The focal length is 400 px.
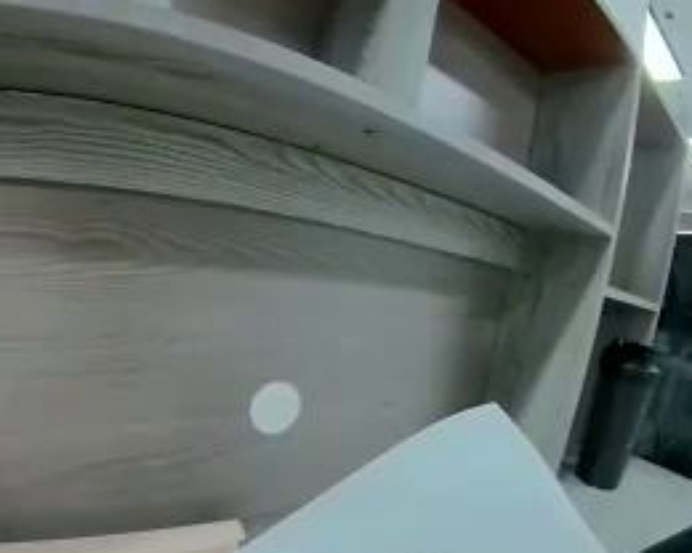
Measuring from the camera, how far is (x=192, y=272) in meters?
0.305

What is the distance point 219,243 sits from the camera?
12.35 inches

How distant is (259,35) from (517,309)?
0.404m

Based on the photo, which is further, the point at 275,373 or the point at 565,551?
the point at 275,373

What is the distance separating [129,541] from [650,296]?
741mm

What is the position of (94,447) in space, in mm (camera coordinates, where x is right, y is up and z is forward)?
(-196, -118, 271)

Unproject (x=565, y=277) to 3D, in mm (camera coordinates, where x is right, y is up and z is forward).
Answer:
(255, 8, 433)

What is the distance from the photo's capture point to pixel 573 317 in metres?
0.417

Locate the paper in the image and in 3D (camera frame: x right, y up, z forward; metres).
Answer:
(432,493), at (0.047, -0.123, 0.202)

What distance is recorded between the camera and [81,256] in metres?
0.263

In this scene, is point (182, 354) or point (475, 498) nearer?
point (475, 498)

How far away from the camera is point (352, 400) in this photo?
0.396 m

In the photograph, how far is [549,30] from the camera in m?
0.400

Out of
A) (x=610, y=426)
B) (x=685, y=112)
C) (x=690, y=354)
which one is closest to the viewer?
(x=610, y=426)

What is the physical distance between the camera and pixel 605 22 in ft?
1.145

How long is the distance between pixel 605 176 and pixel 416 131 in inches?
12.04

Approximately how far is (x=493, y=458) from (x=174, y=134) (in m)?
0.294

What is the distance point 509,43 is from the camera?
45.3cm
